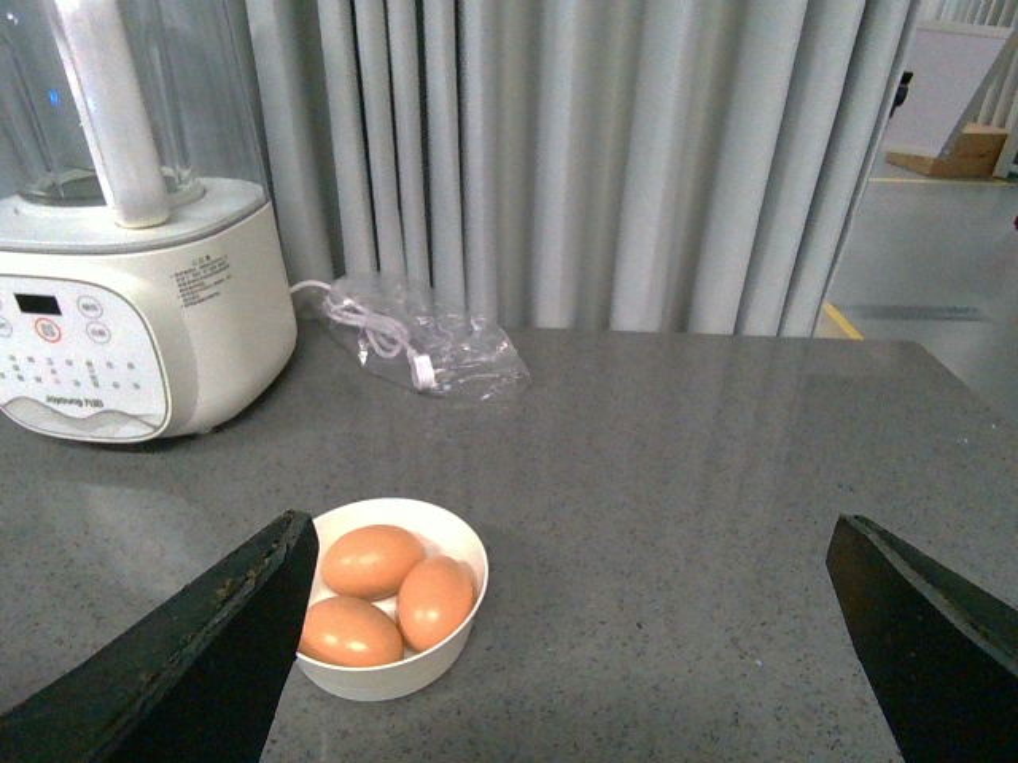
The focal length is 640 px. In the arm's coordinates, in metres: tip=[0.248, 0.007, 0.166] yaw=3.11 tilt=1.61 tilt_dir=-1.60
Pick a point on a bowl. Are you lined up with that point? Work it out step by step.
Bowl: pixel (384, 676)
Where the gripper would land if lowered straight down: below the picture
Offset right in the picture ≈ -0.072 m
Offset up in the picture ≈ 0.123 m
Picture right, in the arm's axes = (cos(yaw), sin(yaw)) = (cos(3.11), sin(3.11)) = (-1.000, 0.032)
Picture up, in the arm's axes = (-sin(yaw), cos(yaw)) = (-0.032, -1.000)
Move = offset right × picture right + offset up × picture up = -0.072 × (-1.000, 0.032) + 0.123 × (-0.032, -1.000) = (0.068, -0.125) m
New position = tip + move = (0.248, 0.007) + (0.068, -0.125) = (0.316, -0.118) m
Distance to move = √(0.068² + (-0.125)²) = 0.142 m
Lined up (within 0.02 m)? 0.142 ≥ 0.02, so no
